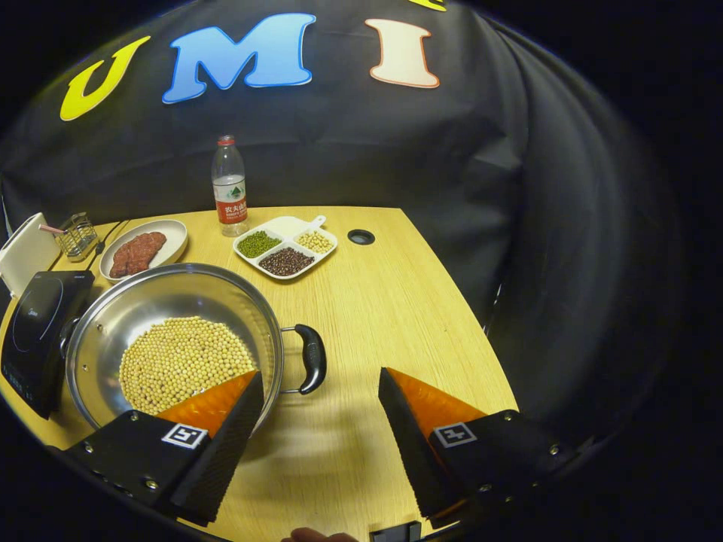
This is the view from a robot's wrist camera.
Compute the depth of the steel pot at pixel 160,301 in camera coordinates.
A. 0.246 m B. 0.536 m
A.
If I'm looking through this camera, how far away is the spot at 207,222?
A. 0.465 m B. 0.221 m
A.
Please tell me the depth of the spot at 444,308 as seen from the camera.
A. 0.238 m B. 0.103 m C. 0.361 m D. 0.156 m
C.
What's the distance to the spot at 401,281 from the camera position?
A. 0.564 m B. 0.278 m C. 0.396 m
C.
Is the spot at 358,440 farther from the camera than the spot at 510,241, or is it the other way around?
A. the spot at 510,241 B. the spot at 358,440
A.
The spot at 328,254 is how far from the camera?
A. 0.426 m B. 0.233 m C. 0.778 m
A.
